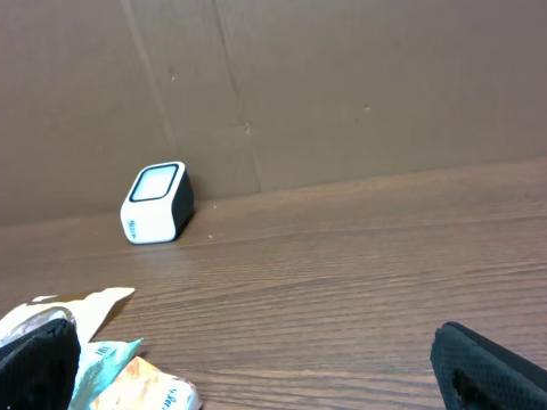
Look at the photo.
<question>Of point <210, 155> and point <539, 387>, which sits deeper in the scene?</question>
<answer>point <210, 155></answer>
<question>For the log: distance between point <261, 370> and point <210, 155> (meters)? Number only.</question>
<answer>0.426</answer>
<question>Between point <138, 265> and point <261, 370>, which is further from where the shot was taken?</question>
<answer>point <138, 265></answer>
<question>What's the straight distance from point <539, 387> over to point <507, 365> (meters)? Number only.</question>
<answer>0.007</answer>
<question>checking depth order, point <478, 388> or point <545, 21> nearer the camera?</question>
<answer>point <478, 388></answer>
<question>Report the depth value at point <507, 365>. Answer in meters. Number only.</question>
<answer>0.071</answer>
